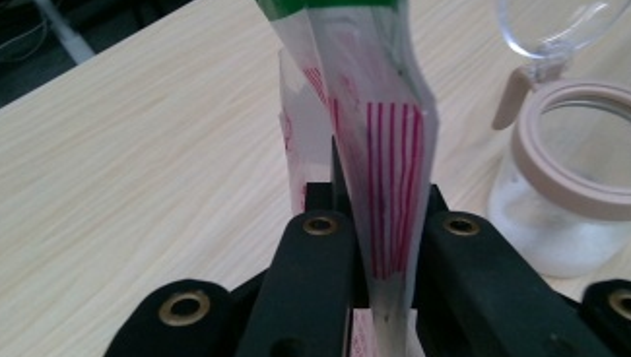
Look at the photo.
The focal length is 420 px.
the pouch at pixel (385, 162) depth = 7.5 centimetres.
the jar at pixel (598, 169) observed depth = 20.3 centimetres.
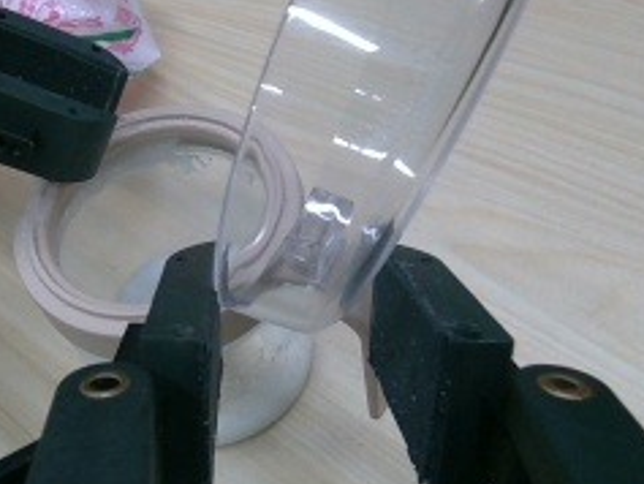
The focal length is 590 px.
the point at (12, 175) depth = 29.2 centimetres.
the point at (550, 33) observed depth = 33.9 centimetres.
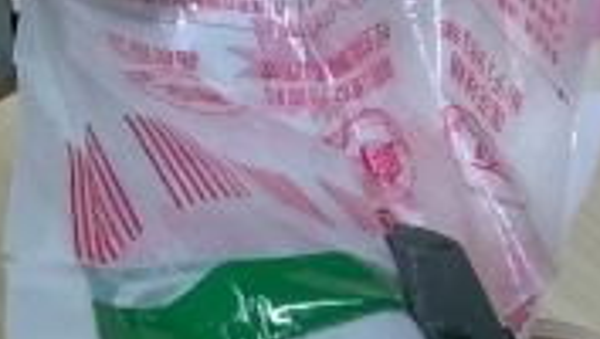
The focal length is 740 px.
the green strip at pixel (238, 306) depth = 7.7 centimetres.
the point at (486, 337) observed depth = 8.0 centimetres.
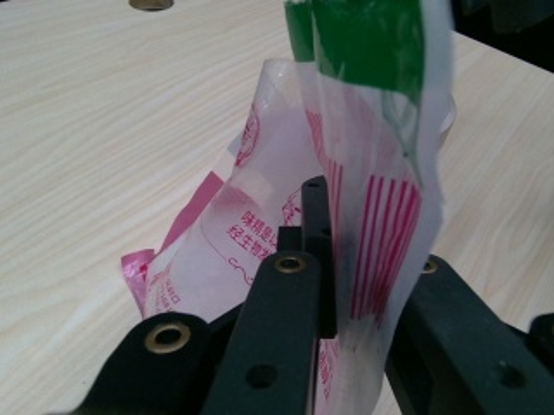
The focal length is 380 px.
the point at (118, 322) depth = 20.6 centimetres.
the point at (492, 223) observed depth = 26.2 centimetres.
